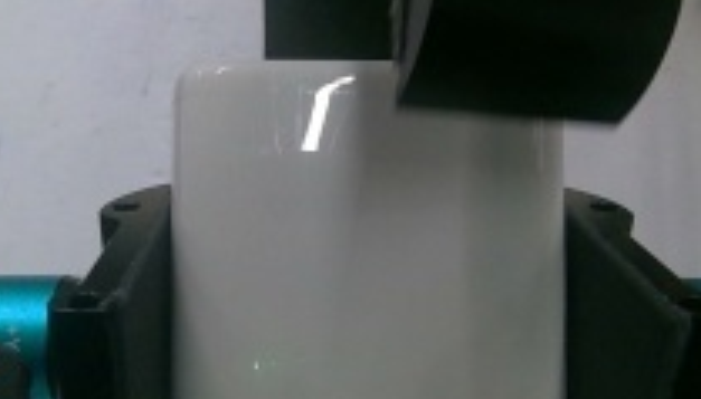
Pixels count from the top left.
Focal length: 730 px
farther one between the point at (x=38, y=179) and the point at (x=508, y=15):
the point at (x=38, y=179)
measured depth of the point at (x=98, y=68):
0.335 meters
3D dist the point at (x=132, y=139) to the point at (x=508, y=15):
0.259 meters
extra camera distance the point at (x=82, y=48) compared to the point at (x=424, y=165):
0.258 meters
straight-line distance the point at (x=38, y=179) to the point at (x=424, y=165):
0.267 meters
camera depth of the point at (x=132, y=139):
0.314 meters
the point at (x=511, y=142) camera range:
0.087 meters
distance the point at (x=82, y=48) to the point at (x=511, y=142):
0.303 meters
